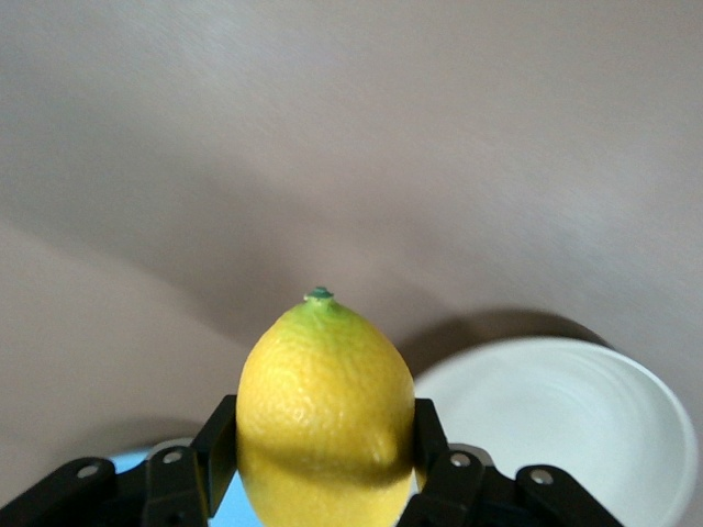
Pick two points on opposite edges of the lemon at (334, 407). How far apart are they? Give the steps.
Real size ~ 5.7 cm
Endpoints: (235, 407), (414, 407)
Apparent size = 414 - 235 = 179 px
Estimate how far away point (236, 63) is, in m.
0.21
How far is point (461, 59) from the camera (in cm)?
20.5
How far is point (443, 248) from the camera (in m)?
0.23
